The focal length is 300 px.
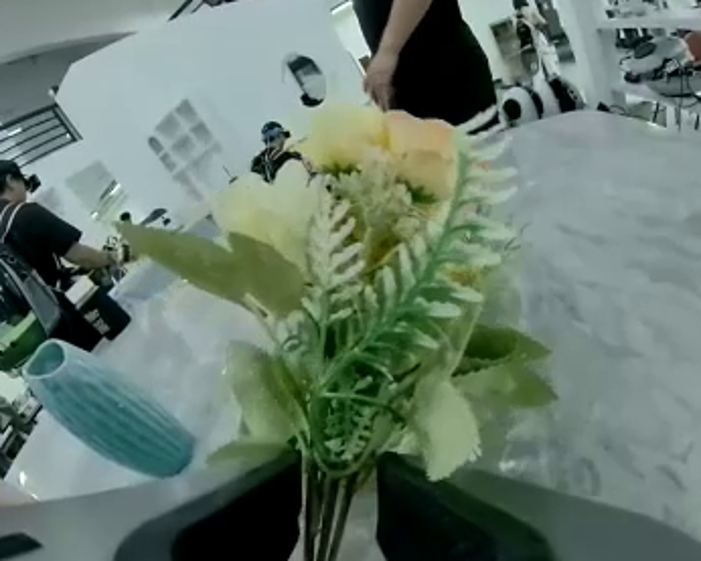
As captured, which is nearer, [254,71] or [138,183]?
[254,71]

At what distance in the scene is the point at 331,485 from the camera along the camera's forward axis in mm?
97

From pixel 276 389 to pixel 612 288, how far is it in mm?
178

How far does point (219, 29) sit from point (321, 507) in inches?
162.01

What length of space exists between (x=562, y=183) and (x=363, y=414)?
0.873ft

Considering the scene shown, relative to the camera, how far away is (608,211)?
0.605ft

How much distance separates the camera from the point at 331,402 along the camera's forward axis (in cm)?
10.0

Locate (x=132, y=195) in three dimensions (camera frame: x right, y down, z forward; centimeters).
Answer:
(-320.3, -132.3, 388.0)

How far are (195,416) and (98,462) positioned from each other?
165mm

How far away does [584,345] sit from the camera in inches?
4.97

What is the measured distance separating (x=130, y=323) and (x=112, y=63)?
444.8 cm

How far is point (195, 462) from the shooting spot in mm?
181

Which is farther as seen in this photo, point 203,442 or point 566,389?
point 203,442

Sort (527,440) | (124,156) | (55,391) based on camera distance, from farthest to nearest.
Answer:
(124,156), (55,391), (527,440)

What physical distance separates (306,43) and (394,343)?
3.69 metres

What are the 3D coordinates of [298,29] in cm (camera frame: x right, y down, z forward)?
(-50.2, -264.7, 272.0)

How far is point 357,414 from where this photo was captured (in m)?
0.10

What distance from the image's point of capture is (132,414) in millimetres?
159

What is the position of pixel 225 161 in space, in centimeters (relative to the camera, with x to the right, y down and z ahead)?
(-148.5, -146.8, 343.0)

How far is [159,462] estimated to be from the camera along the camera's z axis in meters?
0.17

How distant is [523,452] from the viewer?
0.10 metres

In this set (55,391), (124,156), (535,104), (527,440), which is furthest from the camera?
(124,156)

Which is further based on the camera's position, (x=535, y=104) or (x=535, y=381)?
(x=535, y=104)
